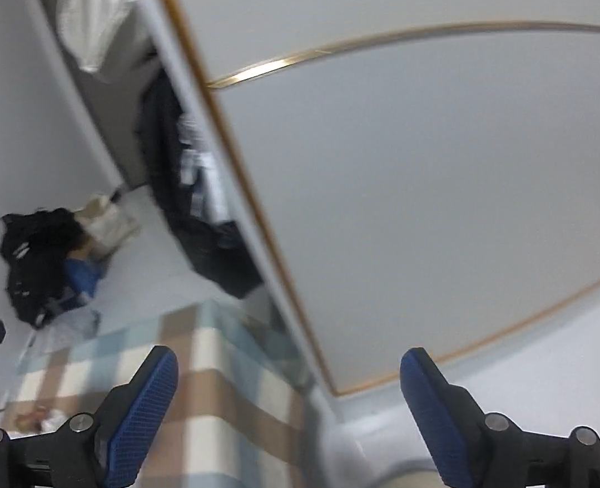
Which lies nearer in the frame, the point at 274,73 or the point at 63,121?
the point at 274,73

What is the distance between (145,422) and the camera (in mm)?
83

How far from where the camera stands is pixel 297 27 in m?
0.256

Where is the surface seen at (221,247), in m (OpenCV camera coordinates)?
(-0.125, 0.005, 0.537)

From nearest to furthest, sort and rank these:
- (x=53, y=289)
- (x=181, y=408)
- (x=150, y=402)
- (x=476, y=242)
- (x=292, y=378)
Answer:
(x=150, y=402) → (x=181, y=408) → (x=476, y=242) → (x=292, y=378) → (x=53, y=289)

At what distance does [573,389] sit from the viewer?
51.7 cm

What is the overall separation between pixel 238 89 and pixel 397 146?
0.166m

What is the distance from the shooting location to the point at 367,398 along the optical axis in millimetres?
613

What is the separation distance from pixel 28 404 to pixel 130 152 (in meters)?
2.334

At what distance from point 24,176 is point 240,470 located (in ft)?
6.180

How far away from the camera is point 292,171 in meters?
0.334

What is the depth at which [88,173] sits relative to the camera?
2053 millimetres

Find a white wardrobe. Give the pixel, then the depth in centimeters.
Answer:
(449, 152), 34.2 centimeters

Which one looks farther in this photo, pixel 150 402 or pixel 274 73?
pixel 274 73

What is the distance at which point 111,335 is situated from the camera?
0.456 metres

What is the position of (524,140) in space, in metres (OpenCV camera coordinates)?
(0.275, -0.129, 0.341)

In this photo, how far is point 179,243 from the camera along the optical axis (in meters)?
0.581

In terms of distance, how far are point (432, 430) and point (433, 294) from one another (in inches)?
16.17
